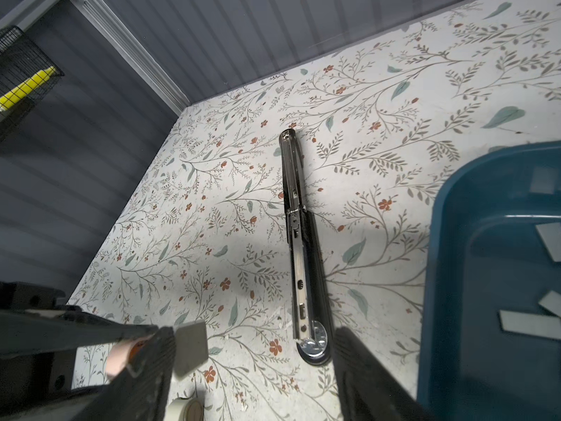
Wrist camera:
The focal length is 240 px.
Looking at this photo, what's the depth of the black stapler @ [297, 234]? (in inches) 10.7 in
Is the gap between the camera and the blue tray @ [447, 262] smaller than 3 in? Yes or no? no
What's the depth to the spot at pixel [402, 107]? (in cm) 31.8 cm
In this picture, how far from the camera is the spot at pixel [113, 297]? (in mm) 429 mm
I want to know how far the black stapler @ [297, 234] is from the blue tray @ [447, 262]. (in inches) 5.3 in
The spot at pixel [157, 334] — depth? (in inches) 3.2 in
